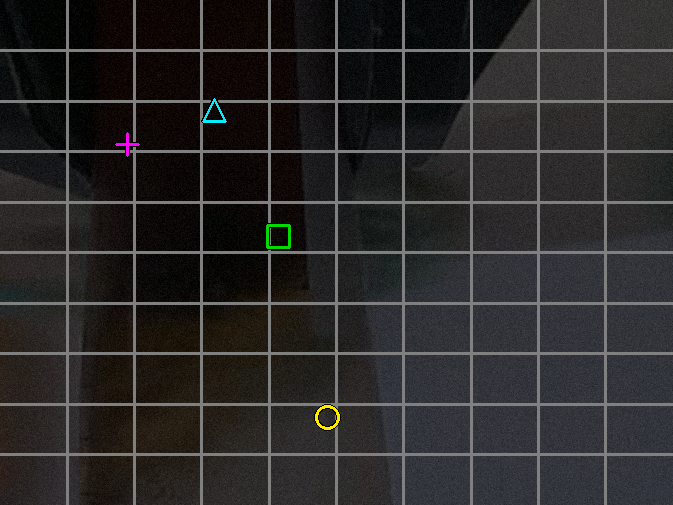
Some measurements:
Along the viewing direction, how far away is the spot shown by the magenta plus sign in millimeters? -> 81 millimeters
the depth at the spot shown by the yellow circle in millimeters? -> 78 millimeters
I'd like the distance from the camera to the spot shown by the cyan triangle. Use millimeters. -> 80 millimeters
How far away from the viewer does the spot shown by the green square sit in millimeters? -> 79 millimeters
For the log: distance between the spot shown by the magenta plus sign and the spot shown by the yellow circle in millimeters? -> 28 millimeters
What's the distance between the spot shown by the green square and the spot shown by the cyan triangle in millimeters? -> 12 millimeters
